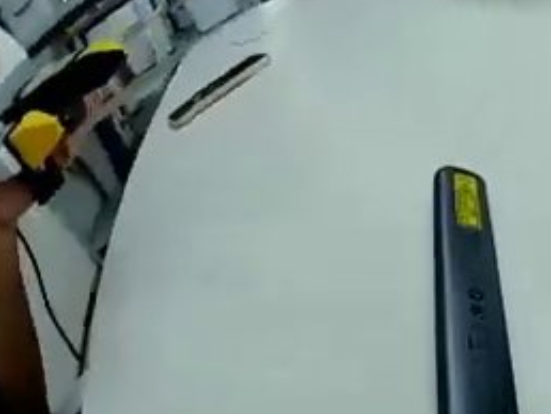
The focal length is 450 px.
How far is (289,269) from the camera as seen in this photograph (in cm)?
24.0

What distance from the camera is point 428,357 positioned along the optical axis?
152 mm

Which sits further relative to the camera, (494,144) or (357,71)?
(357,71)

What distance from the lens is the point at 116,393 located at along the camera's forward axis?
0.251 meters

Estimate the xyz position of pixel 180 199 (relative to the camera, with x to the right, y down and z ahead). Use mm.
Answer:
(-88, -7, 406)

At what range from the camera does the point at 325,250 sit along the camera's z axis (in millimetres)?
234

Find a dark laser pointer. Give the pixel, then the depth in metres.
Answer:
(470,331), 0.129 metres

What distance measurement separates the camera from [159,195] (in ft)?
1.484

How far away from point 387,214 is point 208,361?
0.399 feet

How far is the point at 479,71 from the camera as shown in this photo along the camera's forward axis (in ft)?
1.003

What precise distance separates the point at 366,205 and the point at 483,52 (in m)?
0.195

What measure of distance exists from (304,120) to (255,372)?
246 millimetres

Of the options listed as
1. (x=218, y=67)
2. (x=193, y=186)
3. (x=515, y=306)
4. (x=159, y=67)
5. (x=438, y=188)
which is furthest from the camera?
(x=159, y=67)

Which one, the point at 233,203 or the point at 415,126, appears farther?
the point at 233,203

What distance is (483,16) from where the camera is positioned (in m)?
0.406

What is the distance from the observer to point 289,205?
0.952 ft

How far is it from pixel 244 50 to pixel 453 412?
2.800ft

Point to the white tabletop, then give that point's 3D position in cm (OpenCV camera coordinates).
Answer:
(282, 267), at (0.4, 3.2, 24.5)

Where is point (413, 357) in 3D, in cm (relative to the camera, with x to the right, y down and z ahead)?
(4.9, 5.7, 15.6)
